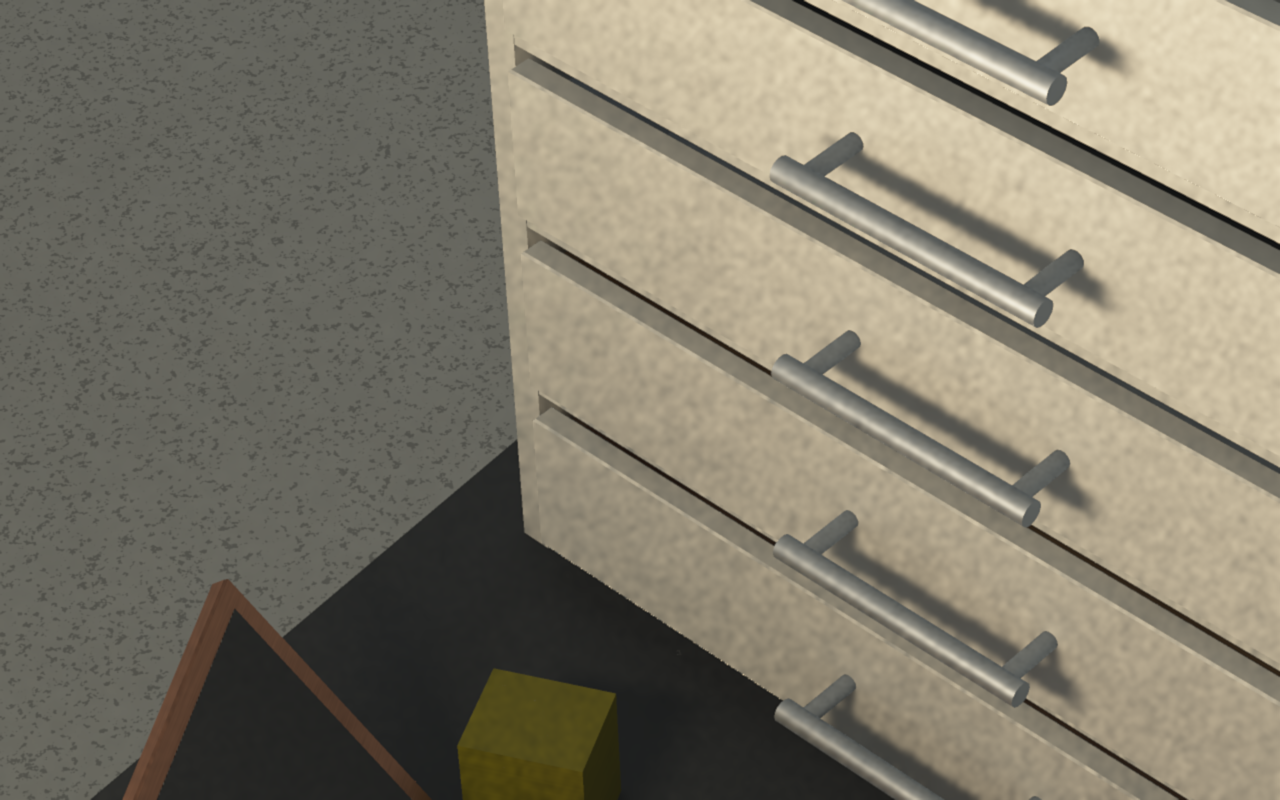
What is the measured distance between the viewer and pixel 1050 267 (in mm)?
1199

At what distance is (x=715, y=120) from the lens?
1.315 meters

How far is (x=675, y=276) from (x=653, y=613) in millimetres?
206

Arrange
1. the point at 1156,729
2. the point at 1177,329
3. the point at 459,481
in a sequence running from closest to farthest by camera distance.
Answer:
the point at 1177,329 < the point at 1156,729 < the point at 459,481

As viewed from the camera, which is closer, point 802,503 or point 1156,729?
point 1156,729

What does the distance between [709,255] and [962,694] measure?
0.205m

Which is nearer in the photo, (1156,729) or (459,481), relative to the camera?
(1156,729)

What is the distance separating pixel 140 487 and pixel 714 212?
163.7cm

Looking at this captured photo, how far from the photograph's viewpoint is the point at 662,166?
1355 millimetres

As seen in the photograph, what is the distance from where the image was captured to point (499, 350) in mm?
3030

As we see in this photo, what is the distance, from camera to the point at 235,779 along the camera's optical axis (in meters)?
1.306

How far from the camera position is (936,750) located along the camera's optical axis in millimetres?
1431

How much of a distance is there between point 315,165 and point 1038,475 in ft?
6.683

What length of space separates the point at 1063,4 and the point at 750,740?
0.462 meters

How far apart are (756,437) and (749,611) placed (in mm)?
104

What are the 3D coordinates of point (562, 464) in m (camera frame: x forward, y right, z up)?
(1.525, -0.034, -0.028)

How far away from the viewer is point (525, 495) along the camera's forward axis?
5.203 feet

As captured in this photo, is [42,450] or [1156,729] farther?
[42,450]

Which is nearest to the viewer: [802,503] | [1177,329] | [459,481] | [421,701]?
[1177,329]

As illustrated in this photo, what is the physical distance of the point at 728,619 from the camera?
58.81 inches

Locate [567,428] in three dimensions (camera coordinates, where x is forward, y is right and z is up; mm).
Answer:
(1518, -32, -12)

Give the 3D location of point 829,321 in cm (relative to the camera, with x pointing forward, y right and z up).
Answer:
(133.0, 7.2, 3.0)

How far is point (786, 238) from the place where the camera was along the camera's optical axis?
52.03 inches
